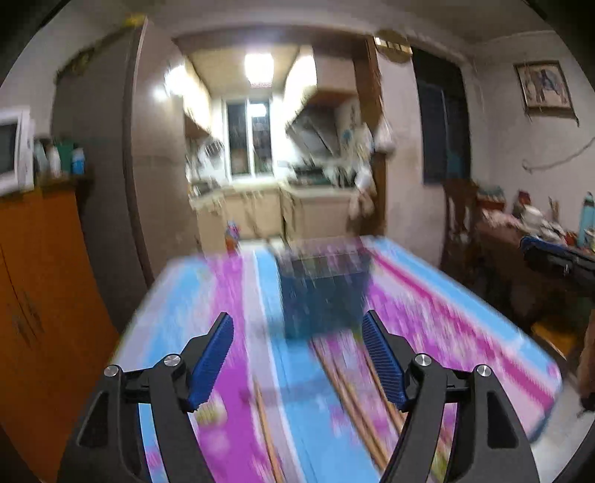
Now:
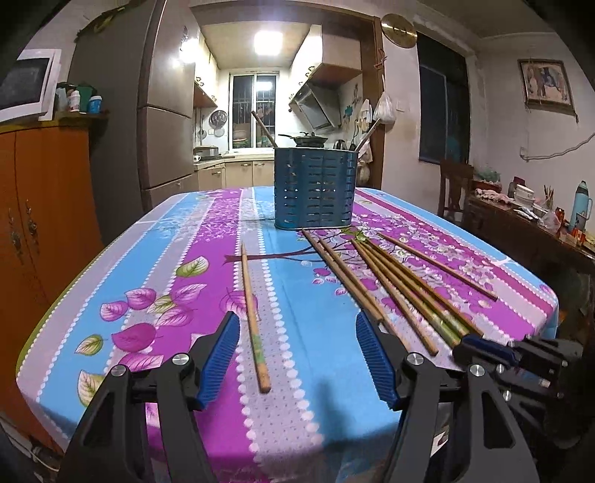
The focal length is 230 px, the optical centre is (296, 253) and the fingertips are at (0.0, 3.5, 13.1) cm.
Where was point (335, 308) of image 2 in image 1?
[352, 460]
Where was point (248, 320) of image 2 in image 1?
[274, 475]
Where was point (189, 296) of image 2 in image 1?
[215, 453]
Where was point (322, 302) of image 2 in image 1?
[339, 456]
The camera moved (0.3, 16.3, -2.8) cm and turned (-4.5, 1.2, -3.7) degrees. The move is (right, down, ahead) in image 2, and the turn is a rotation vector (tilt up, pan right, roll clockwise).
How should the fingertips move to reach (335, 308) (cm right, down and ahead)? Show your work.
Match in image 1: (352, 460)
Lens distortion: too large to triangulate
Depth: about 21.1 cm
Right of the camera: about 3.7 cm
Down from the camera: about 5.3 cm
Offset = (right, down, depth) - fingertips = (3.7, 5.3, 21.1) - (0.0, 3.5, 13.1) = (3.7, 1.8, 8.0) cm
Between the fingers? no
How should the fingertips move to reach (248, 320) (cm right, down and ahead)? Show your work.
Match in image 1: (274, 475)
Lens distortion: too large to triangulate
Depth: about 19.2 cm
Right of the camera: about -4.2 cm
Down from the camera: about 5.9 cm
Offset = (right, down, depth) - fingertips = (-4.2, 5.9, 19.2) - (0.0, 3.5, 13.1) = (-4.2, 2.4, 6.1) cm
Between the fingers? no
